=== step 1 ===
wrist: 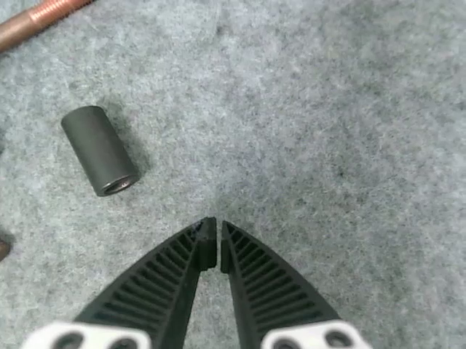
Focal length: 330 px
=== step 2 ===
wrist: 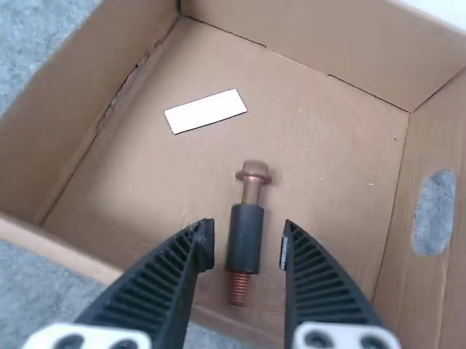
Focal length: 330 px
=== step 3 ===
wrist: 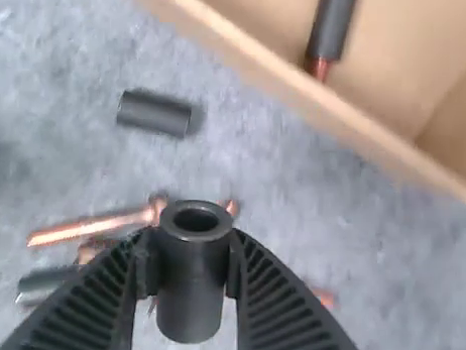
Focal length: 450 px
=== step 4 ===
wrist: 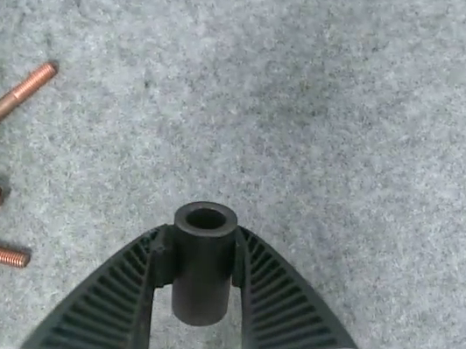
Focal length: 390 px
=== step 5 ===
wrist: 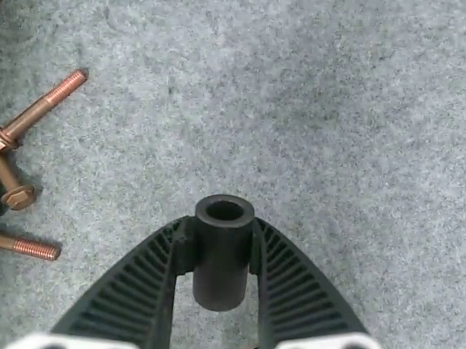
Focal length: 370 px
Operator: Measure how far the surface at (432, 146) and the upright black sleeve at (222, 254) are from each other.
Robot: It's about 193 mm.
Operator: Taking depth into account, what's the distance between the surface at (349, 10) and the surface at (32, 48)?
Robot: Approximately 224 mm.
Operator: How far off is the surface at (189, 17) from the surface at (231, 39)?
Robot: Around 34 mm, point to point.
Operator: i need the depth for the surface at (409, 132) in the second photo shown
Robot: I'd say 231 mm.
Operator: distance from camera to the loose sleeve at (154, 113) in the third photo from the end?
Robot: About 218 mm.
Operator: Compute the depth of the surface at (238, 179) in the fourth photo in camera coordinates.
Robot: Close to 251 mm.
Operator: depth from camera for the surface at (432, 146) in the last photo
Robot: 246 mm or so.
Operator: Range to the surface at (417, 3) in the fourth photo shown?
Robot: Roughly 255 mm.
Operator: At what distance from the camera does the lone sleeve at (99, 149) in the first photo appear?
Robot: 130 mm, roughly.
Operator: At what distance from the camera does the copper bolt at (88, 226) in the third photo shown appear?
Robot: It's roughly 229 mm from the lens.
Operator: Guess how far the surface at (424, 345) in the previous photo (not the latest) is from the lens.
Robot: Roughly 245 mm from the viewpoint.
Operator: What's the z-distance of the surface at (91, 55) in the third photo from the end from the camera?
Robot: The depth is 225 mm.
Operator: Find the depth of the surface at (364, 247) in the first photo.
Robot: 135 mm.
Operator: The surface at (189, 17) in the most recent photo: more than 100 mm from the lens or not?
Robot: Yes
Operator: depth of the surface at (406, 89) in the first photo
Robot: It's roughly 140 mm from the lens.
